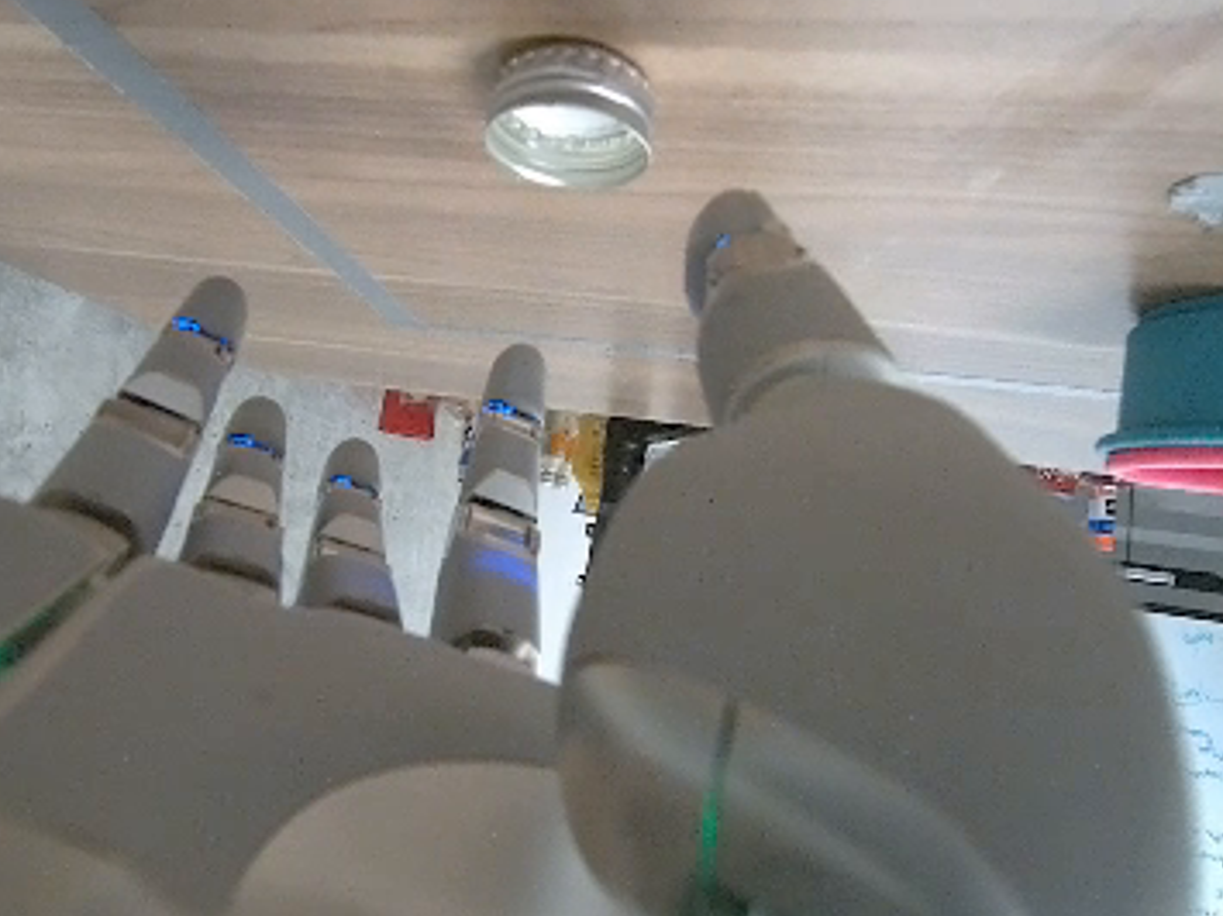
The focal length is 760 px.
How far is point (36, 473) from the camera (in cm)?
47.9
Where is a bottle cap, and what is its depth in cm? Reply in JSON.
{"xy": [570, 111], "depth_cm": 16.4}
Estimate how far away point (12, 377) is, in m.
0.454
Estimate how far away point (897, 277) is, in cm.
26.0
